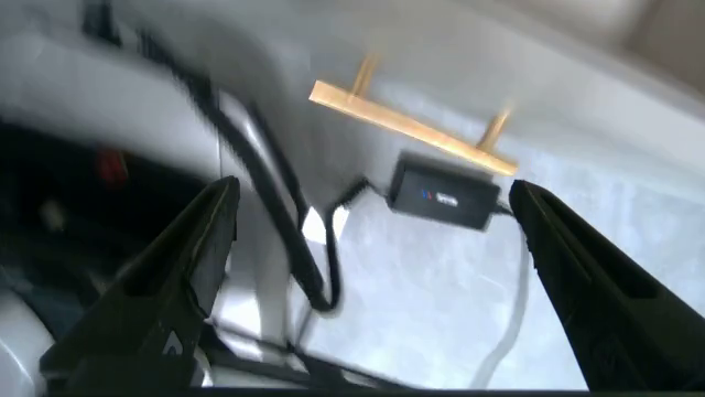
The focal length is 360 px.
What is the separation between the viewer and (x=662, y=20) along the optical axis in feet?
0.923

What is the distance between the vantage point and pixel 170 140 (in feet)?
1.380

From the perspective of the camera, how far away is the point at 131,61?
39.0cm

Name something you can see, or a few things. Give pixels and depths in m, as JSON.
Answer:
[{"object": "black box", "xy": [442, 197], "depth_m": 0.703}]

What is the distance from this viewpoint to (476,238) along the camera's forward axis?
754 millimetres

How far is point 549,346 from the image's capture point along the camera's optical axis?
0.886 metres

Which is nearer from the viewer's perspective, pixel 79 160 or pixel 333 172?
pixel 79 160

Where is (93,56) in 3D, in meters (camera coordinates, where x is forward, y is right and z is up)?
(0.388, -0.278, 0.152)

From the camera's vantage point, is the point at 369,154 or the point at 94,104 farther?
the point at 369,154

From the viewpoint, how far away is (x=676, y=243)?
841mm

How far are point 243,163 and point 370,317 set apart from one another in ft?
1.727

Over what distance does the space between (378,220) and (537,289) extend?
0.418m

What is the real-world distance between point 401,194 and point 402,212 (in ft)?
0.128

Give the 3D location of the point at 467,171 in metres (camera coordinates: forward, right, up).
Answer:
(0.700, 0.227, 0.050)

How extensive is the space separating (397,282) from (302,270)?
33.6 cm

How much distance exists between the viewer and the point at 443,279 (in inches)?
30.89

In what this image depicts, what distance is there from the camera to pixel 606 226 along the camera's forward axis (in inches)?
31.68
